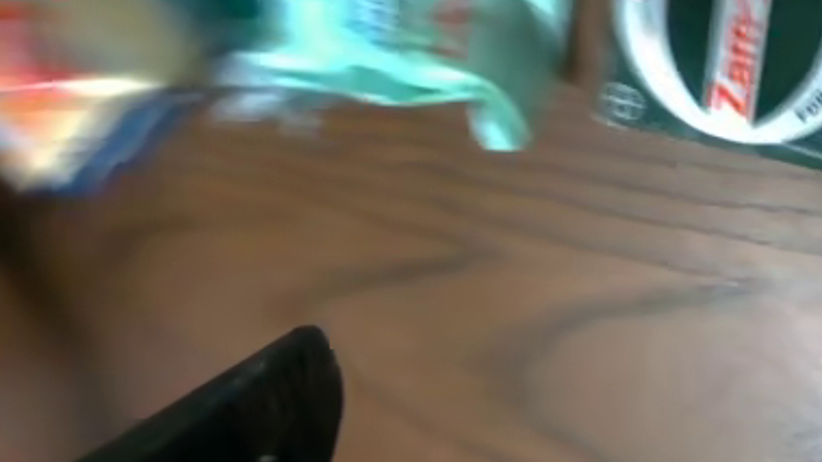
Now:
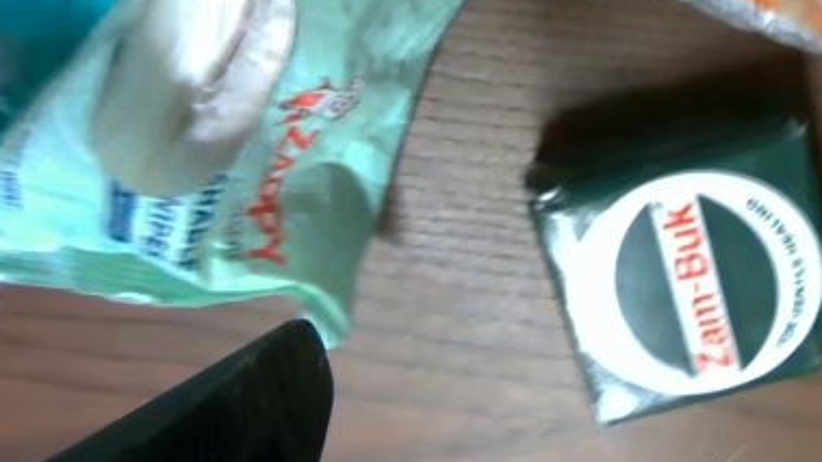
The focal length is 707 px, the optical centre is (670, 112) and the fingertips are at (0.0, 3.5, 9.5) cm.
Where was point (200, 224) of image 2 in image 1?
[399, 11]
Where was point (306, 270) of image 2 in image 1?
[484, 71]
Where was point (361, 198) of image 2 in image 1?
[537, 26]
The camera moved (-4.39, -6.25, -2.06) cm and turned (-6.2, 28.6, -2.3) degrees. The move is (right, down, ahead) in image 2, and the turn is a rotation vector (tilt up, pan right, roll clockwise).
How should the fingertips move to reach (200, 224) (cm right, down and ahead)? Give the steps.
Match in image 1: (399, 11)
Lens distortion: small
Without the rotation = (399, 11) rotated by (6.2, -28.6, 2.3) degrees = (-170, -160)
Disparity in y = -160 - 224 = -384 px
Pixels from centre = -160 - 112 = -272 px
Depth = (focal length × move down - pixels from centre × move ahead) / disparity = (707 × (-6.25) - (-272) × (-2.06)) / (-384) = (-4418.75 - 560.32) / (-384) = -4979.07 / (-384) = 13.0 cm
Right of the camera = (x - centre x) × depth / focal length = (200 - 670) × 13.0 / 707 = -8.6 cm
Down from the camera = (y - centre y) × depth / focal length = (224 - 112) × 13.0 / 707 = 2.1 cm
Offset = (right, down, depth) - fingertips = (-8.6, 2.1, 13.0) - (0.0, 3.5, 9.5) = (-8.6, -1.4, 3.5) cm
Between the fingers? no
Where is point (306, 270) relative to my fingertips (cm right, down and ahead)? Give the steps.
Match in image 1: (484, 71)
Lens distortion: small
Without the rotation = (484, 71) rotated by (6.2, -28.6, 2.3) degrees = (-1, -54)
Disparity in y = -54 - 270 = -324 px
Pixels from centre = -54 - 112 = -166 px
Depth = (focal length × move down - pixels from centre × move ahead) / disparity = (707 × (-6.25) - (-166) × (-2.06)) / (-324) = (-4418.75 - 341.96) / (-324) = -4760.71 / (-324) = 14.7 cm
Right of the camera = (x - centre x) × depth / focal length = (306 - 670) × 14.7 / 707 = -7.6 cm
Down from the camera = (y - centre y) × depth / focal length = (270 - 112) × 14.7 / 707 = 3.3 cm
Offset = (right, down, depth) - fingertips = (-7.6, 3.3, 14.7) - (0.0, 3.5, 9.5) = (-7.6, -0.2, 5.2) cm
Between the fingers? no
